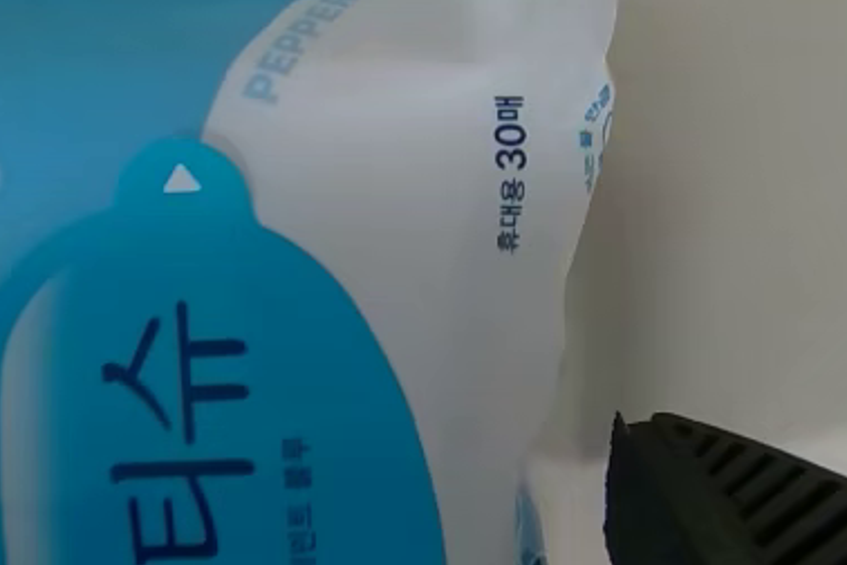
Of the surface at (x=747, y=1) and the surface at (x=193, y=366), the surface at (x=747, y=1) is lower.
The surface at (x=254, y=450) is 2.2 inches above the table.
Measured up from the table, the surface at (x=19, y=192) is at 2.1 inches.
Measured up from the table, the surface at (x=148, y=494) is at 2.2 inches.
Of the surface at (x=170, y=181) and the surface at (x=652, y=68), the surface at (x=170, y=181) is higher.
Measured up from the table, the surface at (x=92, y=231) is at 2.1 inches.
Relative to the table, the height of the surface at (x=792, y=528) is 2.2 inches.
